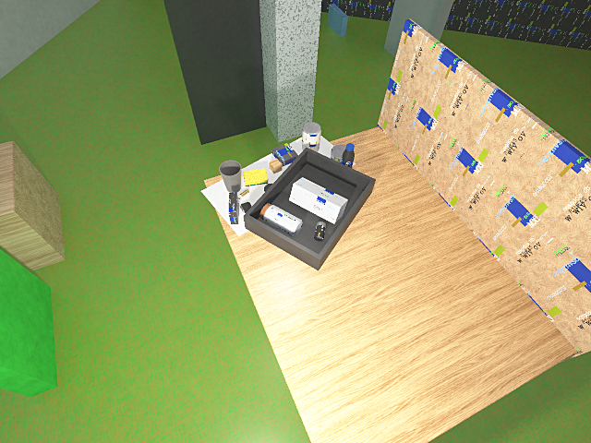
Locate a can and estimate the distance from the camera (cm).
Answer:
(311, 136), 137.2 cm

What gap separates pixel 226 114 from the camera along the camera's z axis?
268.5cm

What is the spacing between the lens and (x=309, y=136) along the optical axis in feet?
4.51

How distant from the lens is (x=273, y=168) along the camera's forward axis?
1361mm

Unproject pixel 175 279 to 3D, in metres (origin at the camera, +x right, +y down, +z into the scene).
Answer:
(-0.726, 0.351, 2.134)

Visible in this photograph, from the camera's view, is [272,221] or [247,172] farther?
[247,172]

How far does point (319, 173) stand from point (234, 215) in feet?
1.29

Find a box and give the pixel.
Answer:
(318, 199)

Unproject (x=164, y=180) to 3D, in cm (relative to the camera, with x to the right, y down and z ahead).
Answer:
(-96.1, -30.2, 258.4)

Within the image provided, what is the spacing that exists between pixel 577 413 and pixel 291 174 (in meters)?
1.88

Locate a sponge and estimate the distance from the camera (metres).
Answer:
[255, 177], 1.337 metres

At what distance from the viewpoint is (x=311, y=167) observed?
1407mm

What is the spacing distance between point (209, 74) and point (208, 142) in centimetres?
58.0

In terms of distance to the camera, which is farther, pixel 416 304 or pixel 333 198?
pixel 333 198

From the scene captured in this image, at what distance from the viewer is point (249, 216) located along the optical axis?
117.3 cm

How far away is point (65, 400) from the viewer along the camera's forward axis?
174.5 centimetres

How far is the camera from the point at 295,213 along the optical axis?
127.4 centimetres

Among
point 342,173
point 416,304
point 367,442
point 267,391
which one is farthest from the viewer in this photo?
point 267,391

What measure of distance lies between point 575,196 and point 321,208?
698 millimetres

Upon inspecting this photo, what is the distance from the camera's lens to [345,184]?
136.1 centimetres
